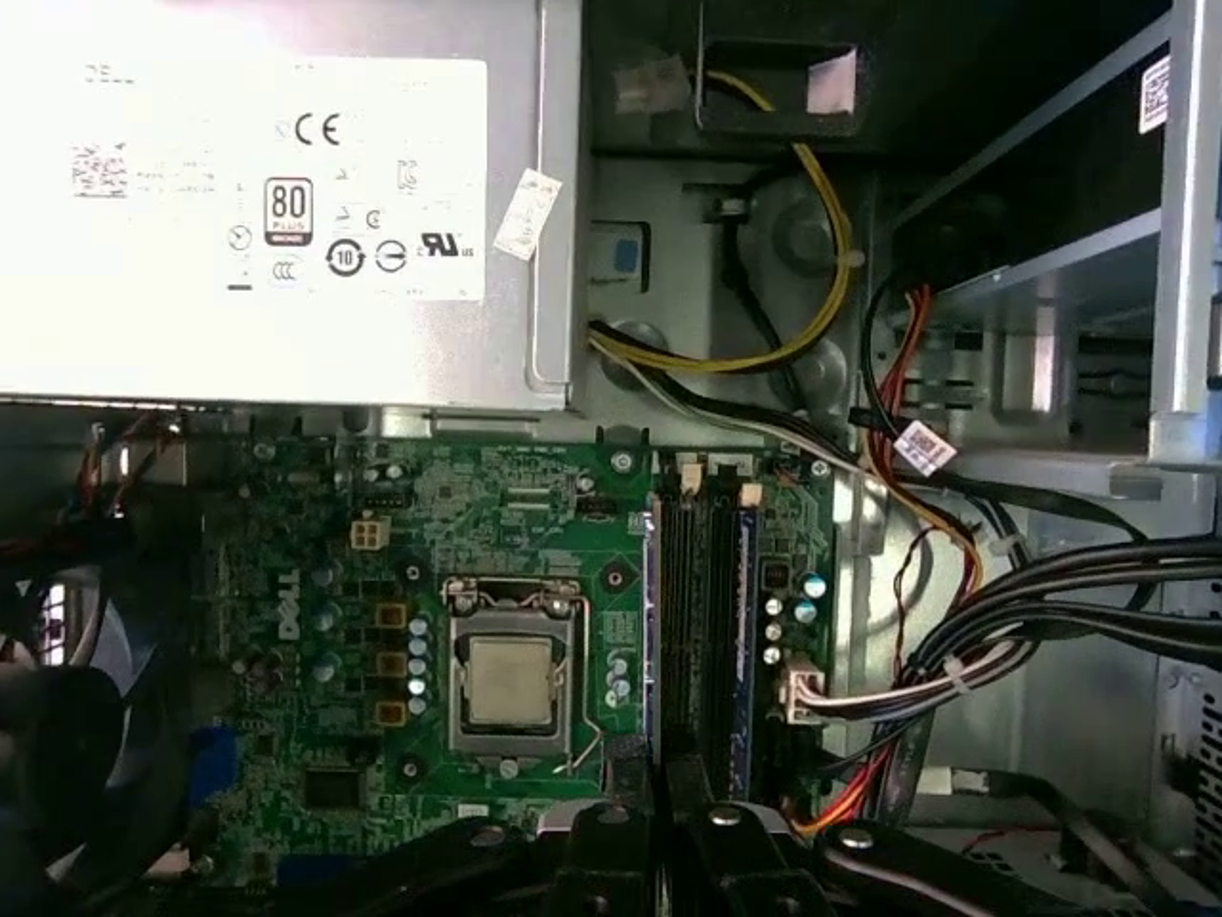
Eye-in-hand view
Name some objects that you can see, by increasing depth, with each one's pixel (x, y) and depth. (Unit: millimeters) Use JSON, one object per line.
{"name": "black cooling fan", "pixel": [94, 746], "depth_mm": 189}
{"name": "white cable connector", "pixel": [657, 86], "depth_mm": 201}
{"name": "black cable bundle", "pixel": [1020, 608], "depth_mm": 214}
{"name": "white cable connector", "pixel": [963, 782], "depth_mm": 238}
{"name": "white cable connector", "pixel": [938, 780], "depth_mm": 239}
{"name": "white cable connector", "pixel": [800, 682], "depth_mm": 258}
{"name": "silver CPU processor", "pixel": [512, 642], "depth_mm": 276}
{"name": "green motherboard", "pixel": [411, 639], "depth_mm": 280}
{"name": "black cable bundle", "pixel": [736, 276], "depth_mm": 285}

